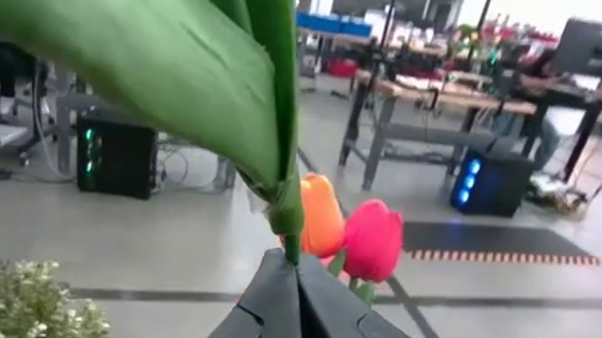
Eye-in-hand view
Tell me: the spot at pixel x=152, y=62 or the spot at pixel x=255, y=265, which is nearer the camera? the spot at pixel x=152, y=62
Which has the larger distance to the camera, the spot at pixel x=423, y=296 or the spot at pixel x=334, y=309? the spot at pixel x=423, y=296
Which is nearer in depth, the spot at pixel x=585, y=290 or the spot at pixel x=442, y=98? the spot at pixel x=585, y=290
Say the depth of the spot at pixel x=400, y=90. 3.28 m
